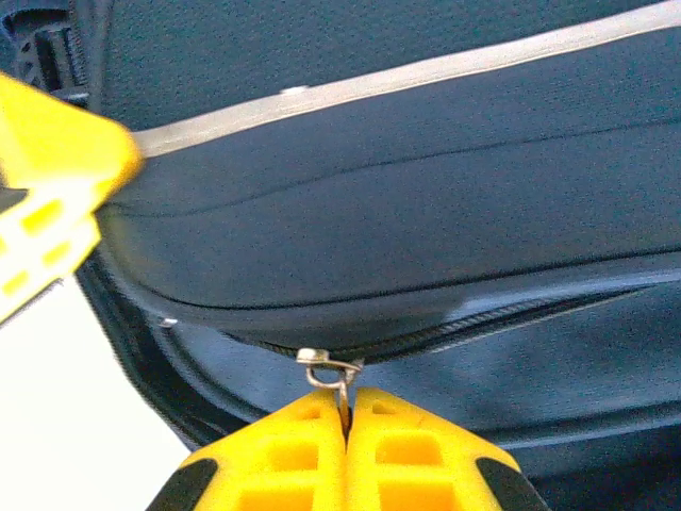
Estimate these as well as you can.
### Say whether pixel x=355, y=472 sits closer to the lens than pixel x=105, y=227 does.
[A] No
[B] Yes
[B]

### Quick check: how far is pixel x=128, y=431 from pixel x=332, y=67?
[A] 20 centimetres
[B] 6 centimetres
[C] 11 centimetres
[A]

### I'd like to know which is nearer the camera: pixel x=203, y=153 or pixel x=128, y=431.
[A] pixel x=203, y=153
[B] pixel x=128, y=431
[A]

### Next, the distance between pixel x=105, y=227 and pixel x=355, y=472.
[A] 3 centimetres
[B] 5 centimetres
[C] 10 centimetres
[C]

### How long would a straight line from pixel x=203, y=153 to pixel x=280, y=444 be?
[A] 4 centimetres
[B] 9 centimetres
[B]

